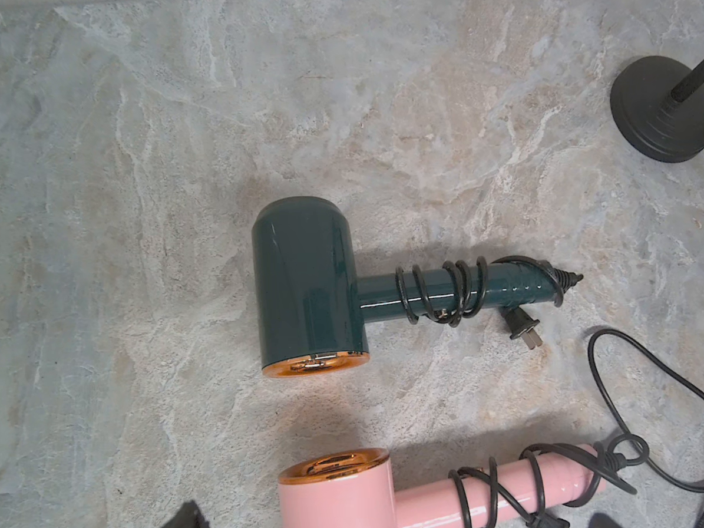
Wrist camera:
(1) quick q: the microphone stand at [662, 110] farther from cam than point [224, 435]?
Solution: Yes.
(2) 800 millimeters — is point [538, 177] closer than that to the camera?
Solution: Yes.
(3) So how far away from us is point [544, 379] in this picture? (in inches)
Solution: 12.2
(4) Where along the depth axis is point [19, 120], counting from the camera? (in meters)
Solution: 0.361
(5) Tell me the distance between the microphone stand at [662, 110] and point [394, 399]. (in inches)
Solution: 15.2
